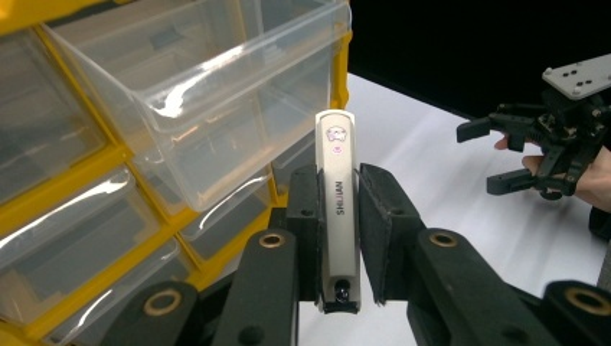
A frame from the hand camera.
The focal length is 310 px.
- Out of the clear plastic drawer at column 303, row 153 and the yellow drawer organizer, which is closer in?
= yellow drawer organizer
